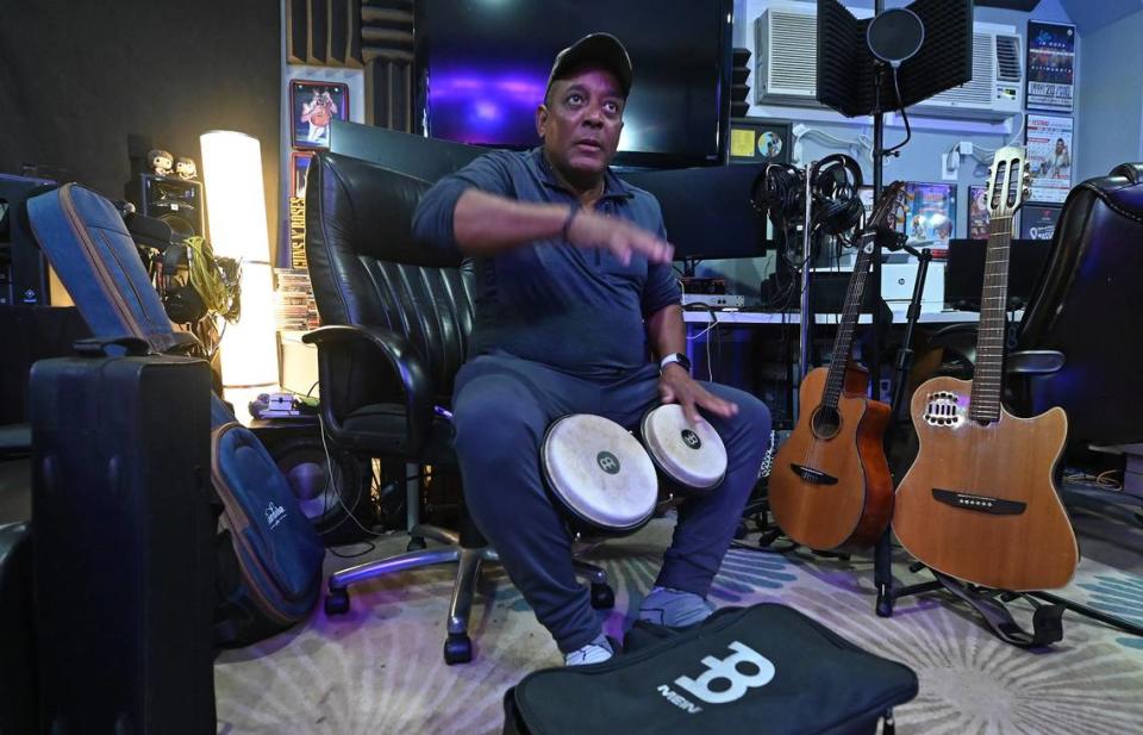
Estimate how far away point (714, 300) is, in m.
2.703
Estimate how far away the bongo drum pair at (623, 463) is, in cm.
115.2
